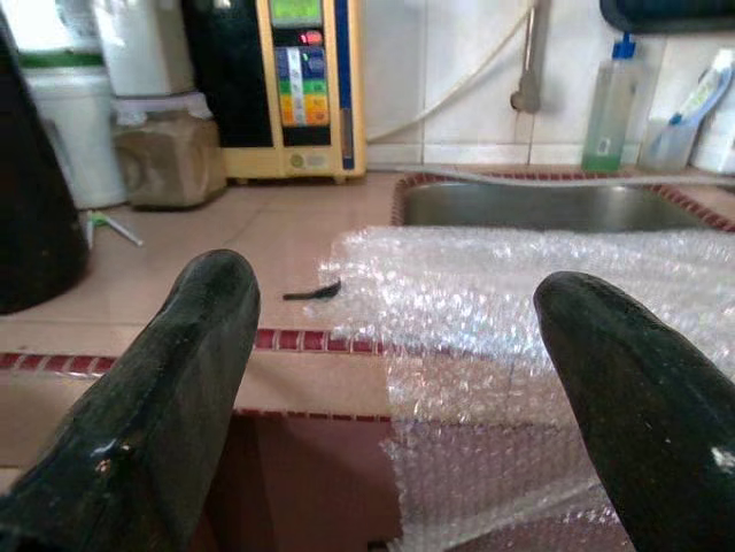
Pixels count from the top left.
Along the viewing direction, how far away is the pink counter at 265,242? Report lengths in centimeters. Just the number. 53.2
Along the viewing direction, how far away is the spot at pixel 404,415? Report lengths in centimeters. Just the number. 33.2
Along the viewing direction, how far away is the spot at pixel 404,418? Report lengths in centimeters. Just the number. 33.2
